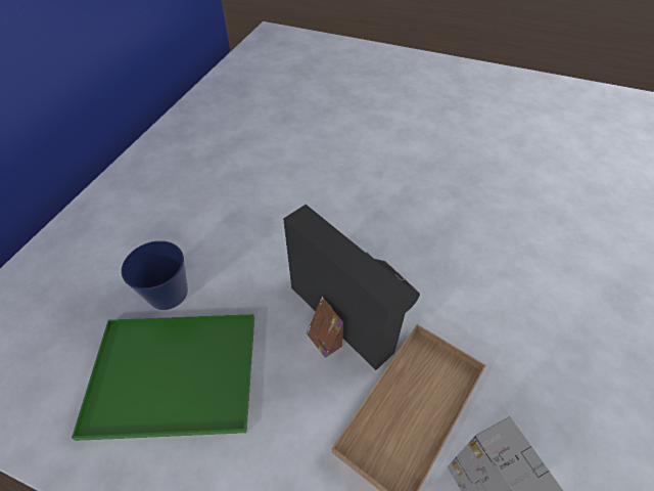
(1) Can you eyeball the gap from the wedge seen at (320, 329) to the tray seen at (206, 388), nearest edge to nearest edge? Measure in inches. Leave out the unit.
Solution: 3
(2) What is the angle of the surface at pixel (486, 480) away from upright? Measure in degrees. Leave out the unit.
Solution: 0
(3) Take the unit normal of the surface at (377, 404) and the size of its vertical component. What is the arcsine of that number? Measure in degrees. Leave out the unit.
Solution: 90
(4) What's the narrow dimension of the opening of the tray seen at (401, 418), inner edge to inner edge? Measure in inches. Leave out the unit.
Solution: 4
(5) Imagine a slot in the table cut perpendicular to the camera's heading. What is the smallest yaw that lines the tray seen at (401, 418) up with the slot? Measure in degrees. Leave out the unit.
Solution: 54
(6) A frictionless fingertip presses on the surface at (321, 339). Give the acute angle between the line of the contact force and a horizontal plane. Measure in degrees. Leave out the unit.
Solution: 22
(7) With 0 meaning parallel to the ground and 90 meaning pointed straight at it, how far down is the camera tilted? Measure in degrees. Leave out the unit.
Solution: 51
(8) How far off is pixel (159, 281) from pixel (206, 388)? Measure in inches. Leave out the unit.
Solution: 8
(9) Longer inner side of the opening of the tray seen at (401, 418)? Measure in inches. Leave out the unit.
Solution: 8
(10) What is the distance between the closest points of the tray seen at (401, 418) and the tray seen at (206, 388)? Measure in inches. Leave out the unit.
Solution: 4
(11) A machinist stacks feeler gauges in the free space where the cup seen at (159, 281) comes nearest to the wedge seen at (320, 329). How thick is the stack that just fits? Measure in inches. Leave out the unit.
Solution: 8
